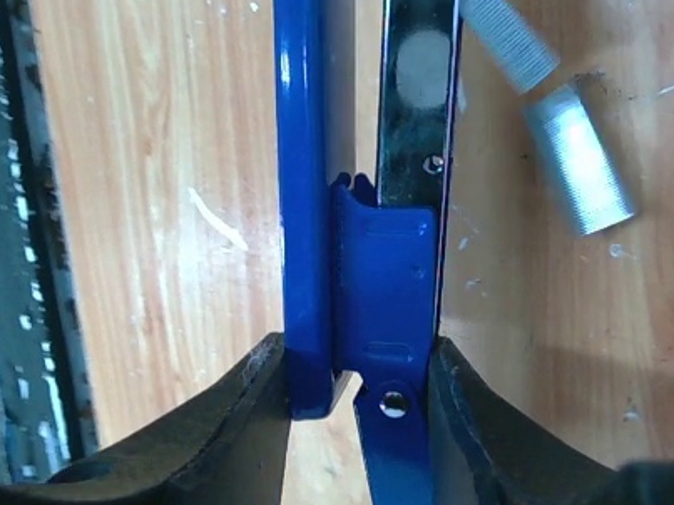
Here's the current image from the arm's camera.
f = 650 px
Is it the case that point column 557, row 122 is closer to the camera than point column 181, row 141? Yes or no? -> Yes
From where this photo was taken, how far away is point column 255, row 405? Give it in centimeters. -> Depth: 10.4 cm.
Point column 255, row 405 and point column 137, row 196: distance? Give it in centimeters. -> I get 18.0 cm.
Depth estimate for point column 184, row 388, please. Give it in centimeters. -> Approximately 27.0 cm.
does point column 137, row 196 exceed 60 cm in distance from the camera
Yes or no? -> No
Is point column 163, row 209 or point column 40, row 305 the nearer one? -> Point column 163, row 209.
How far off is point column 184, row 388 from point column 557, row 122? Give it in centimeters. -> roughly 18.8 cm
